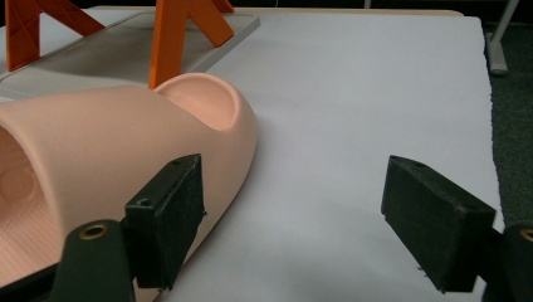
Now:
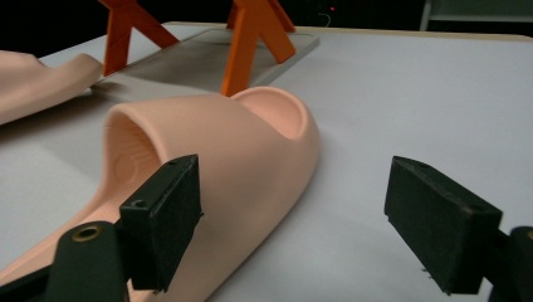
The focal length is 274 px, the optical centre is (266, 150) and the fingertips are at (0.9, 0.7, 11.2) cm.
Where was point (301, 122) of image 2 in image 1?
[233, 111]
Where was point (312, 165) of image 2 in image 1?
[249, 156]
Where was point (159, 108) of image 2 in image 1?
[40, 108]
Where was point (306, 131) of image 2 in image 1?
[238, 120]
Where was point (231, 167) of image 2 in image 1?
[143, 171]
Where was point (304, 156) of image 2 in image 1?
[238, 148]
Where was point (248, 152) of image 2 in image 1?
[165, 151]
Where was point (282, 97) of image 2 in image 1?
[213, 84]
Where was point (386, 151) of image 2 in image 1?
[331, 132]
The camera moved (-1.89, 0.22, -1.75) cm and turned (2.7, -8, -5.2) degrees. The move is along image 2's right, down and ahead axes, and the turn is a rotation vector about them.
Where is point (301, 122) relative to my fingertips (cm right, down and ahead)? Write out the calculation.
Same point in image 1: (233, 111)
Lens distortion: small
Corrected for the turn = (233, 111) rotated by (-2.7, 8, 5.2) degrees = (274, 123)
Disparity in x = 274 − 301 = -27 px
Pixels from centre = 274 − 266 = 8 px
Depth = (focal length × move right − pixels from centre × move ahead) ÷ disparity = (274 × (-1.89) − 8 × (-1.75)) ÷ (-27) = (-517.86 − (-14)) ÷ (-27) = -503.86 ÷ (-27) = 18.7 cm
Right of the camera = (x − centre x) × depth ÷ focal length = (301 − 266) × 18.7 ÷ 274 = 2.4 cm
Down from the camera = (y − centre y) × depth ÷ focal length = (122 − 150) × 18.7 ÷ 274 = -1.9 cm
Offset = (right, down, depth) − fingertips = (2.4, -1.9, 18.7) − (0.9, 0.7, 11.2) = (1.5, -2.6, 7.5) cm
Is that point where the fingertips would close? no
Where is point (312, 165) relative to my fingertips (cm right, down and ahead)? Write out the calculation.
Same point in image 1: (249, 156)
Lens distortion: small
Corrected for the turn = (249, 156) rotated by (-2.7, 8, 5.2) degrees = (286, 169)
Disparity in x = 286 − 312 = -26 px
Pixels from centre = 286 − 266 = 20 px
Depth = (focal length × move right − pixels from centre × move ahead) ÷ disparity = (274 × (-1.89) − 20 × (-1.75)) ÷ (-26) = (-517.86 − (-35)) ÷ (-26) = -482.86 ÷ (-26) = 18.6 cm
Right of the camera = (x − centre x) × depth ÷ focal length = (312 − 266) × 18.6 ÷ 274 = 3.1 cm
Down from the camera = (y − centre y) × depth ÷ focal length = (165 − 150) × 18.6 ÷ 274 = 1.0 cm
Offset = (right, down, depth) − fingertips = (3.1, 1.0, 18.6) − (0.9, 0.7, 11.2) = (2.2, 0.3, 7.4) cm
Is that point where the fingertips would close? no
